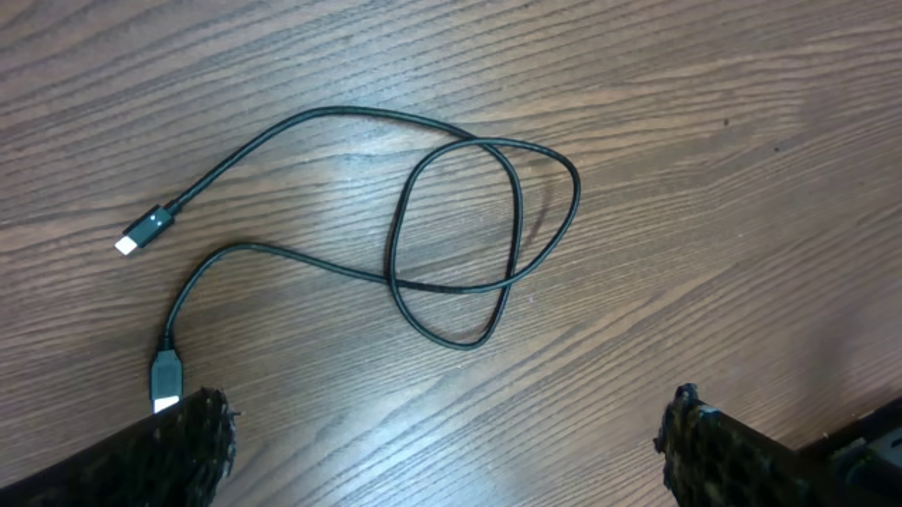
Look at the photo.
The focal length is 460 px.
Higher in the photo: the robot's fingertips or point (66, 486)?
the robot's fingertips
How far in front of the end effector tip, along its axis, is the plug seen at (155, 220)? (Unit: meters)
0.156 m
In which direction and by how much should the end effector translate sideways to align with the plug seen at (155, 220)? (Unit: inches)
left 6.3 in
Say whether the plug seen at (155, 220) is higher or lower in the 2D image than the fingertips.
higher
